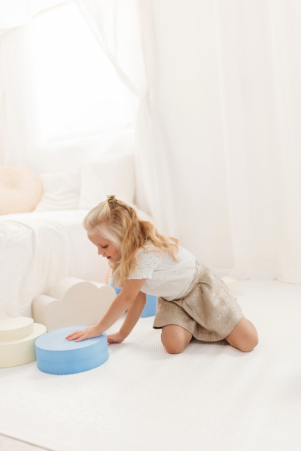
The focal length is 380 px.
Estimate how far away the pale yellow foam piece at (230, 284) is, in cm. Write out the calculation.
Edges: (223, 276), (233, 290)
Actual span ≈ 8.4 cm
Span in the image = √((233 − 223)² + (290 − 276)²) = 17 px
Depth = focal length × actual span ÷ span in the image = 380 × 8.4 ÷ 17 = 187.8 cm
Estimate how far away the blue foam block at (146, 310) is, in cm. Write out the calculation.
Edges: (116, 294), (156, 303)
Actual span ≈ 18.2 cm
Span in the image = √((156 − 116)² + (303 − 294)²) = 41 px
Depth = focal length × actual span ÷ span in the image = 380 × 18.2 ÷ 41 = 168.7 cm
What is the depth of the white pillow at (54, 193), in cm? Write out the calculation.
Edges: (39, 177), (80, 177)
Actual span ≈ 25.8 cm
Span in the image = 80 − 39 = 41 px
Depth = focal length × actual span ÷ span in the image = 380 × 25.8 ÷ 41 = 239.1 cm
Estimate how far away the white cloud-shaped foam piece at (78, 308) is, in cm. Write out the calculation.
Edges: (31, 308), (115, 296)
Actual span ≈ 33.8 cm
Span in the image = √((115 − 31)² + (308 − 296)²) = 85 px
Depth = focal length × actual span ÷ span in the image = 380 × 33.8 ÷ 85 = 151.1 cm
